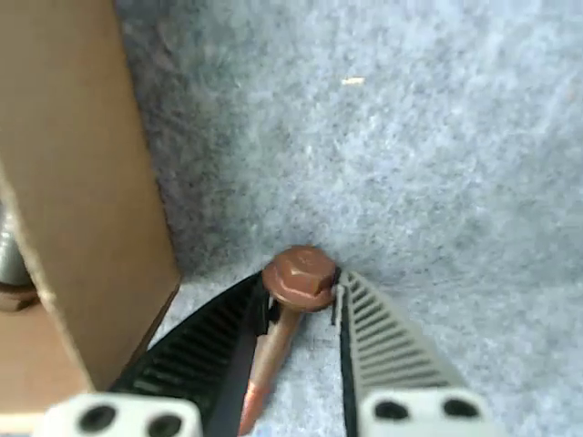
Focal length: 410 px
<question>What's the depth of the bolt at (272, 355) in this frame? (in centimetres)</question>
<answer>12.5cm.</answer>
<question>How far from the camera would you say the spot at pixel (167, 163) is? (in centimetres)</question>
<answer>10.9cm.</answer>
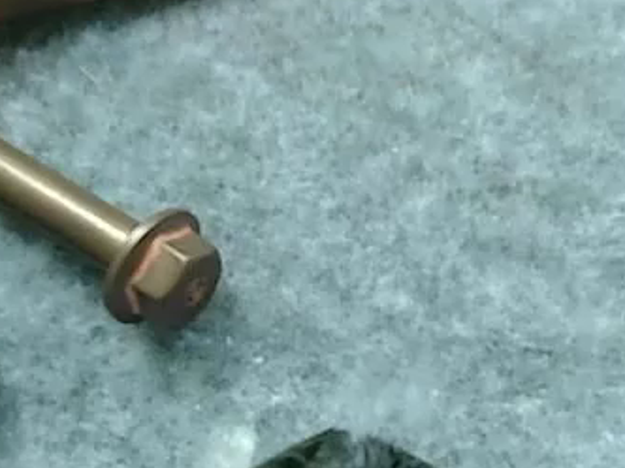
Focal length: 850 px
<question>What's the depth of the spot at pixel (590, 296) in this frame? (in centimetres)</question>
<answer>13.5cm.</answer>
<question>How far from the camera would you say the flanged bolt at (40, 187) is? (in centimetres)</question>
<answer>14.5cm.</answer>
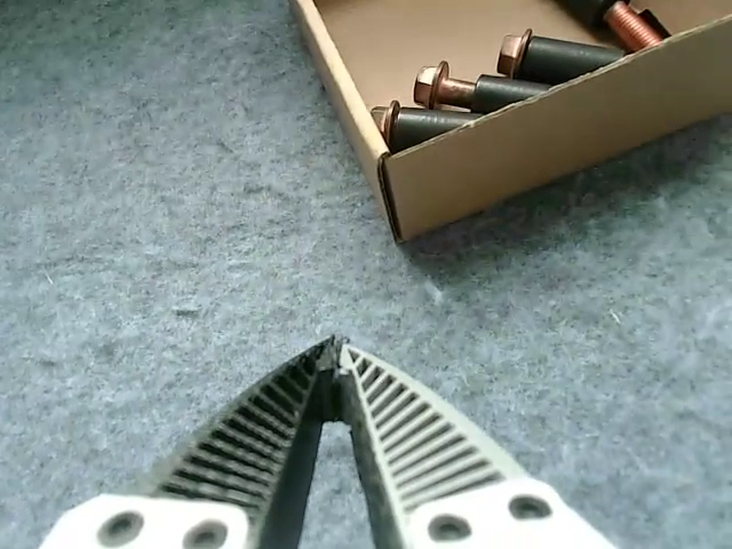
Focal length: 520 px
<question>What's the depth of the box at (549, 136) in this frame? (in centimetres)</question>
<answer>16.5cm.</answer>
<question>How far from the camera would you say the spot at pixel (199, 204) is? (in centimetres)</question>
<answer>21.5cm.</answer>
